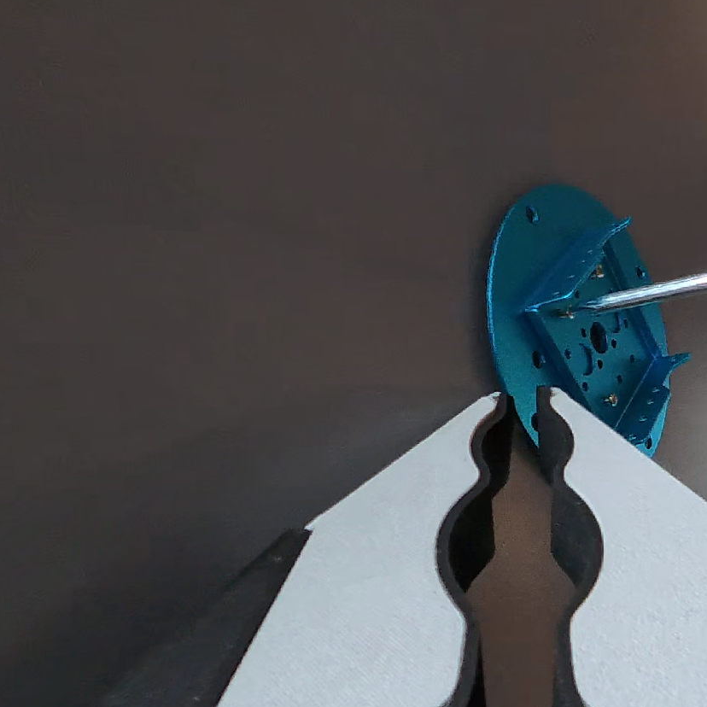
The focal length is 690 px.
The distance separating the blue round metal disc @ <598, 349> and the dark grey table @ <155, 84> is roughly 111 mm.
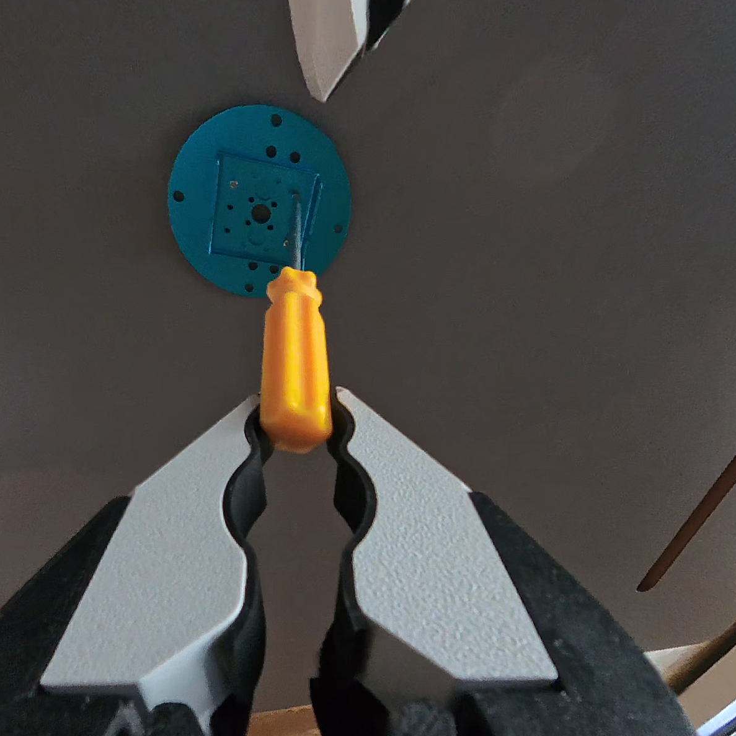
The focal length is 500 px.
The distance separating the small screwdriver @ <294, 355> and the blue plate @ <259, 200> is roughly 124 mm.
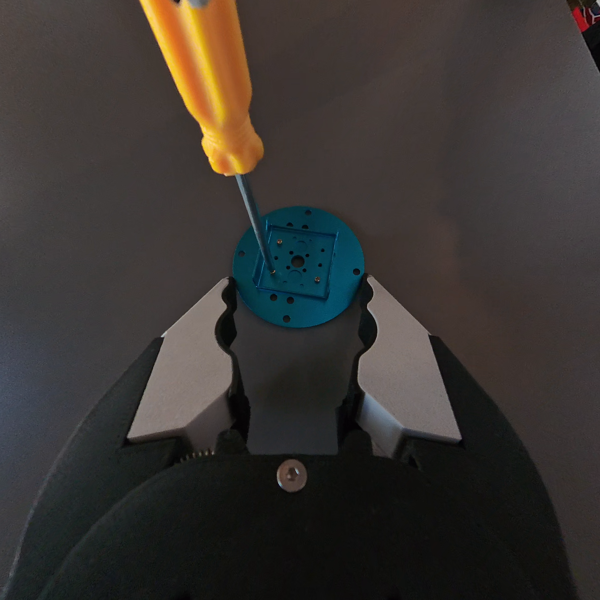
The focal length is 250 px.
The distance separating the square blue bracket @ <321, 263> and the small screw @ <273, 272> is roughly 29 mm.
